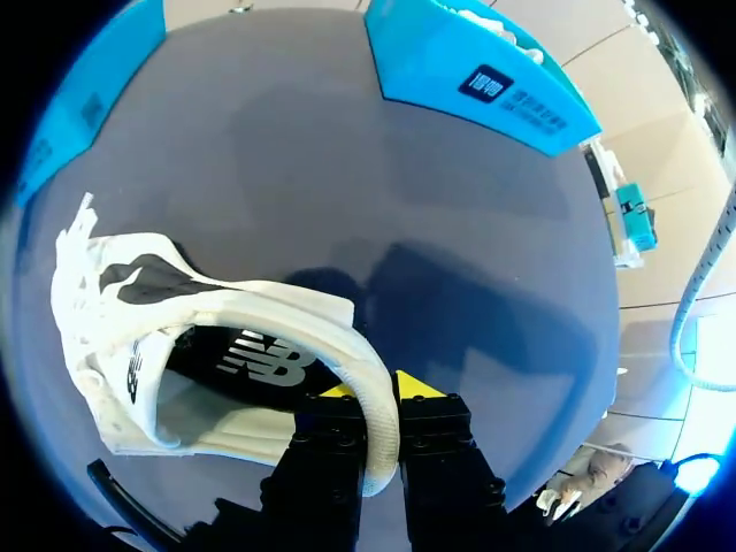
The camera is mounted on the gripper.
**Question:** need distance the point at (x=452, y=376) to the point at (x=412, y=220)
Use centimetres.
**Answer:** The distance is about 15.2 centimetres.

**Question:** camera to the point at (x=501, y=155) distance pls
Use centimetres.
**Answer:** 28.3 centimetres, roughly.

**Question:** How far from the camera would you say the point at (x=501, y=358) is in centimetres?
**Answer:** About 23.8 centimetres from the camera.

